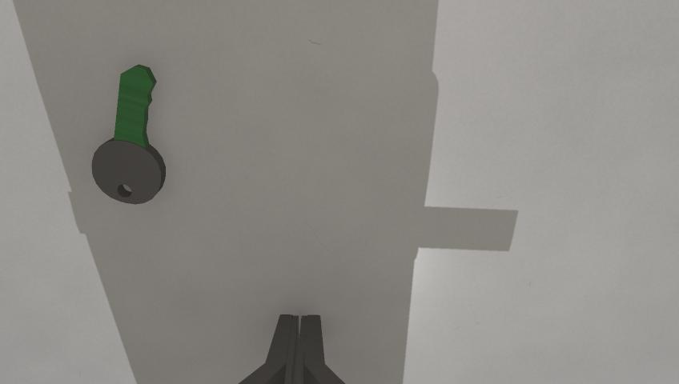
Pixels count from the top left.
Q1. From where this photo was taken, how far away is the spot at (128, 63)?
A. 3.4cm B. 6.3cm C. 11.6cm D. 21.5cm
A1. C

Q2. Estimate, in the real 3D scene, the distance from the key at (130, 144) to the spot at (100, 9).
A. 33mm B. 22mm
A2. A

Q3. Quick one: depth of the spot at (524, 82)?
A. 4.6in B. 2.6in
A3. A

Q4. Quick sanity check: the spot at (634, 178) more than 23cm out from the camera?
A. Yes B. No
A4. B

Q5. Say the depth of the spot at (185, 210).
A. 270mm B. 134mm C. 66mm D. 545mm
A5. B

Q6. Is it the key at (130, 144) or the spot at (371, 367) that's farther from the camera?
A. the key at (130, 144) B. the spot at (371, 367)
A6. B

